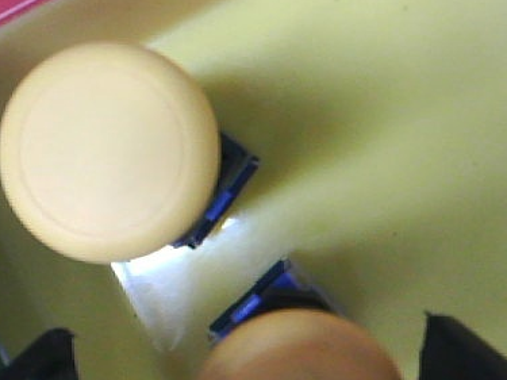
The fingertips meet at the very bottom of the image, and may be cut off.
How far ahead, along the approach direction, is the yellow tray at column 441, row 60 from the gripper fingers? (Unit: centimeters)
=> Close to 9.0cm.
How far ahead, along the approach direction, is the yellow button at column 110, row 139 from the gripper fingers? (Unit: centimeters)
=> Close to 1.2cm.
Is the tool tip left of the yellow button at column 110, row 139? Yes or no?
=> no
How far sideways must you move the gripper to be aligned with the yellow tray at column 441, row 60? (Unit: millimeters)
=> Estimate: 52mm right.
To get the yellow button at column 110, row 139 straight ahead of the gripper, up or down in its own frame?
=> The gripper should go up.
